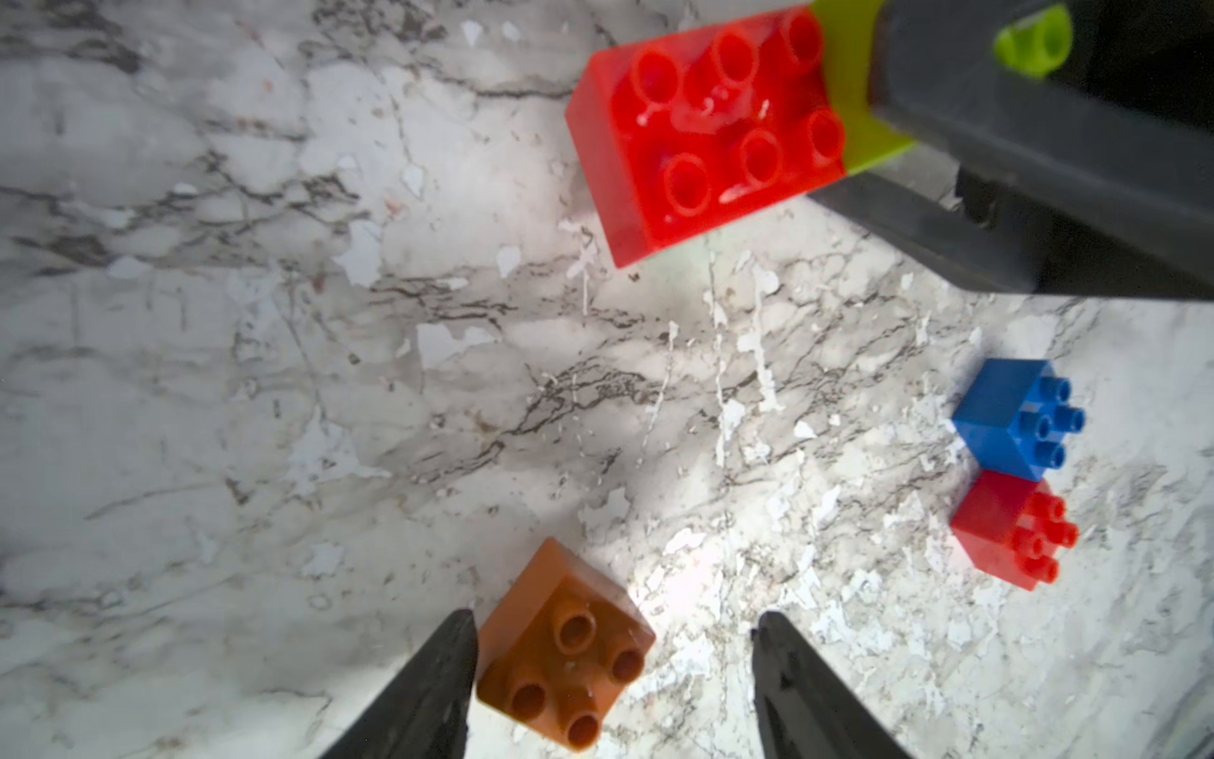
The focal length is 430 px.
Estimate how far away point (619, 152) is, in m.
0.075
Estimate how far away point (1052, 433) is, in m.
0.163
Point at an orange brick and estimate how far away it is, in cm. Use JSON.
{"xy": [566, 636], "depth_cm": 9.5}
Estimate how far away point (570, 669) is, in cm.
9.6
